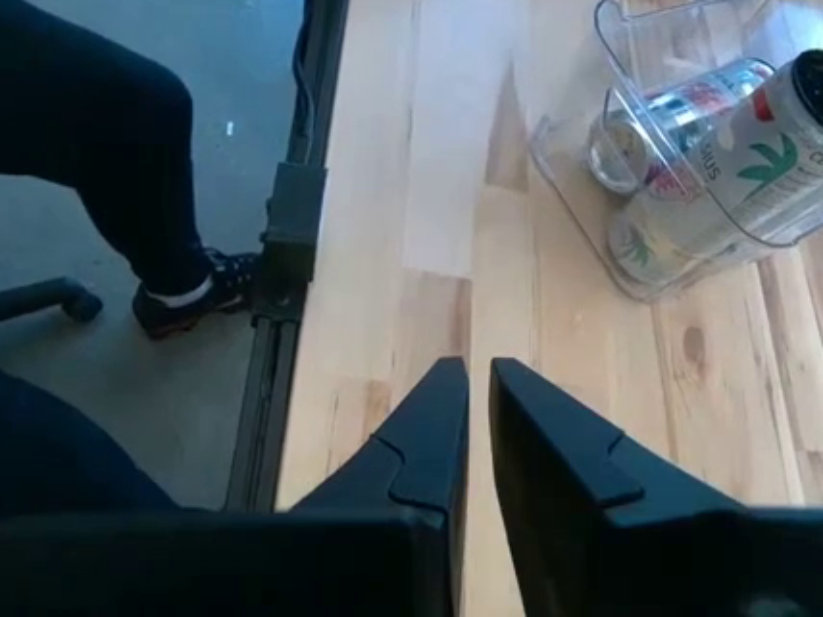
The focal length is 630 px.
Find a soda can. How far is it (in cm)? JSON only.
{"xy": [806, 129], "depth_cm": 27.3}
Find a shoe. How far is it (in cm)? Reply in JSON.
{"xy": [166, 320], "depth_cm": 108.5}
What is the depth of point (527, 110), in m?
0.444
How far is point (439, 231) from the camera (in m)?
0.379
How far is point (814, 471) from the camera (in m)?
0.389
